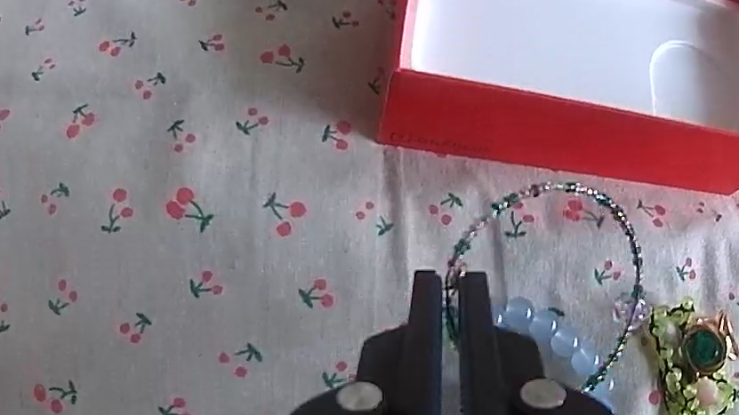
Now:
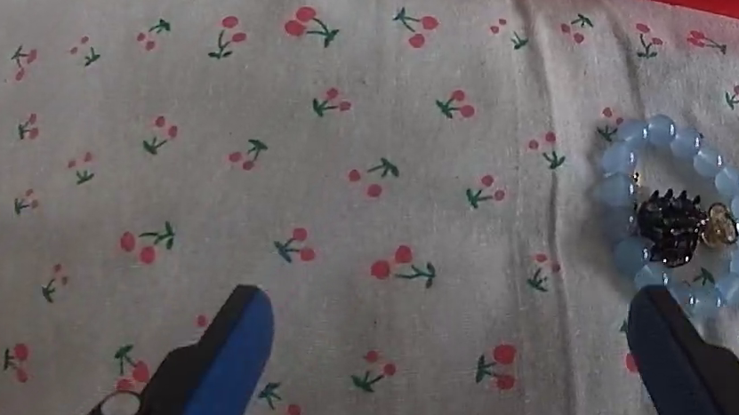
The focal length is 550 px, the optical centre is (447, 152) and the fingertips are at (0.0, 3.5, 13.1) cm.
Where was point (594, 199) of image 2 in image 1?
[443, 378]
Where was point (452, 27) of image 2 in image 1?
[319, 213]
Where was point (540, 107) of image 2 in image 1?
[397, 294]
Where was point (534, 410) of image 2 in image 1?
out of view
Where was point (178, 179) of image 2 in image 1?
[79, 341]
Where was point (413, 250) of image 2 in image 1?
out of view
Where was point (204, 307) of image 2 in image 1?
out of view
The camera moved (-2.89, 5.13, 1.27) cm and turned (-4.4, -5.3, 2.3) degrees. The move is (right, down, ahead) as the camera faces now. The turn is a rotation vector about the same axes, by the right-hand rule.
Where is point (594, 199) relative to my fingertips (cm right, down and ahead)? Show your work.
Match in image 1: (443, 378)
Lens distortion: too large to triangulate
Depth by eye ≈ 17.3 cm
Right of the camera ≈ 4.8 cm
Down from the camera ≈ 1.5 cm
Offset = (right, down, depth) − fingertips = (4.8, 1.5, 17.3) − (0.0, 3.5, 13.1) = (4.8, -2.0, 4.2) cm
Between the fingers? no
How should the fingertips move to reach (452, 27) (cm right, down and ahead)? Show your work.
Match in image 1: (319, 213)
Lens distortion: small
Without the rotation = (319, 213) rotated by (4.4, 5.3, -2.3) degrees = (374, 174)
Parallax in y = 174 − 27 = 147 px
Pixels from centre = 174 − 152 = 22 px
Depth = (focal length × move down − pixels from centre × move ahead) / parallax = (550 × 5.13 − 22 × 1.27) / 147 = (2821.5 − 27.94) / 147 = 2793.56 / 147 = 19.0 cm
Right of the camera = (x − centre x) × depth / focal length = (452 − 447) × 19.0 / 550 = 0.2 cm
Down from the camera = (y − centre y) × depth / focal length = (27 − 152) × 19.0 / 550 = -4.3 cm
Offset = (right, down, depth) − fingertips = (0.2, -4.3, 19.0) − (0.0, 3.5, 13.1) = (0.2, -7.8, 5.9) cm
Between the fingers? no
